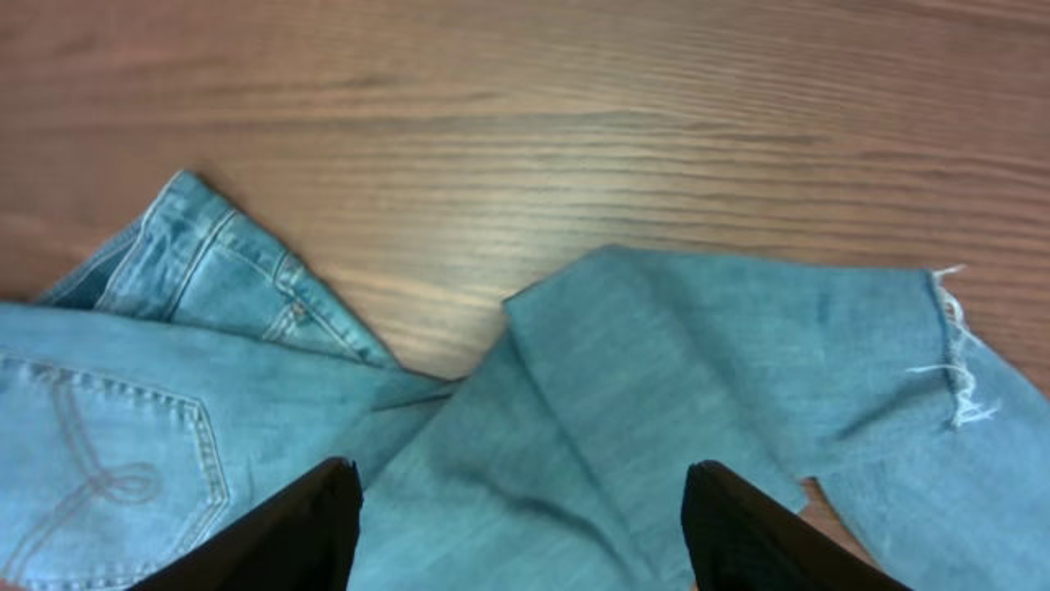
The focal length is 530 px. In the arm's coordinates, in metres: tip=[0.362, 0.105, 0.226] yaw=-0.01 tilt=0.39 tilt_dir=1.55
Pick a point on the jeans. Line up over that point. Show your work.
Jeans: pixel (199, 376)
Going straight down, the gripper lands at: (520, 341)
Error right in the picture ≈ -0.192 m
Error up in the picture ≈ -0.024 m
Picture right, in the arm's axes = (cos(yaw), sin(yaw)) = (cos(-0.01), sin(-0.01)) = (1.000, -0.010)
Picture up, in the arm's axes = (-sin(yaw), cos(yaw)) = (0.010, 1.000)
Move = error right × picture right + error up × picture up = -0.192 × (1.000, -0.010) + (-0.024) × (0.010, 1.000) = (-0.192, -0.022) m
New position = tip + move = (0.362, 0.105) + (-0.192, -0.022) = (0.170, 0.083) m
Length of the move = √((-0.192)² + (-0.022)²) = 0.193 m
Lined up before the move (within 0.02 m)? 0.193 ≥ 0.02, so no
